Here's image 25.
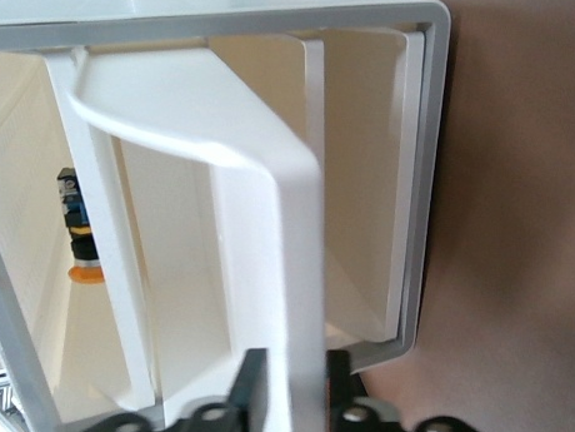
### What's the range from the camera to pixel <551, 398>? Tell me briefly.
26.1 cm.

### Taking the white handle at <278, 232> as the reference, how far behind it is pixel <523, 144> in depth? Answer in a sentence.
Pixel <523, 144> sits 12.4 cm further back.

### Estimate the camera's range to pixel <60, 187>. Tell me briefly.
32.3 cm.

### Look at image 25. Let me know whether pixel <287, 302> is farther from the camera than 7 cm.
Yes.

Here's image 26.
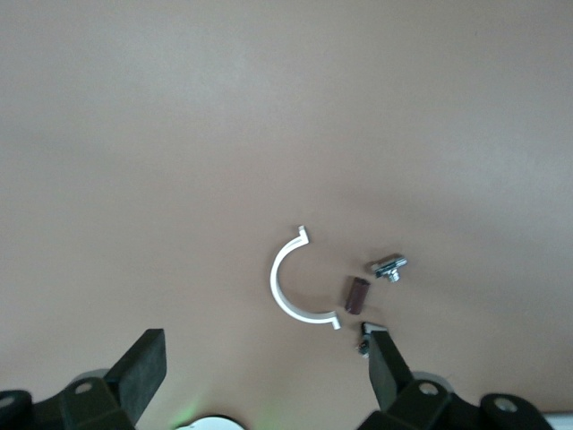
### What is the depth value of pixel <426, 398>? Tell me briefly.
Roughly 10.1 cm.

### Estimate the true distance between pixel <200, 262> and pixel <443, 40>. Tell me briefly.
Just about 54.7 cm.

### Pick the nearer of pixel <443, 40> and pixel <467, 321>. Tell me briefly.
pixel <443, 40>

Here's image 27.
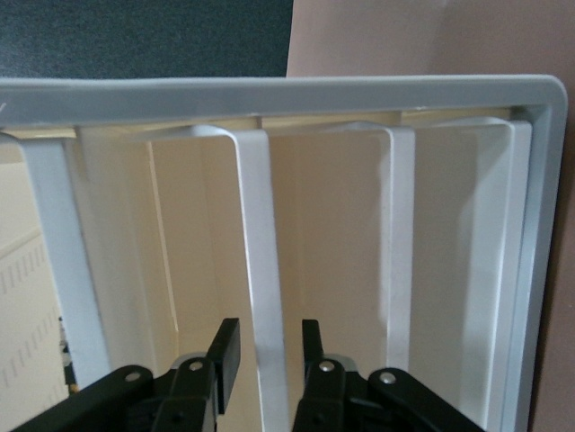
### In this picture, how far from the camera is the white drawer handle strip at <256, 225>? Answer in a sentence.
I'd say 12.8 cm.

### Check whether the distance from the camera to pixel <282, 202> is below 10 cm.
No.

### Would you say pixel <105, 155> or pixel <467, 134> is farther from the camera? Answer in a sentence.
Pixel <467, 134> lies farther out.

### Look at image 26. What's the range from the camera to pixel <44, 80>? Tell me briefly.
Around 57.9 cm.

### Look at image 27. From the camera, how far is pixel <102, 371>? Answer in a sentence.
It's about 12.9 cm away.

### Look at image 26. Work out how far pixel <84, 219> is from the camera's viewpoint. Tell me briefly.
Close to 63.4 cm.

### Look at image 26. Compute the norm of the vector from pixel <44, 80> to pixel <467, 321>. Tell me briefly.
85.6 cm

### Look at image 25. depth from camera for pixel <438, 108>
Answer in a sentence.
Its depth is about 31.2 cm.

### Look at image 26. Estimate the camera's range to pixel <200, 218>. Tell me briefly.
About 62.0 cm from the camera.

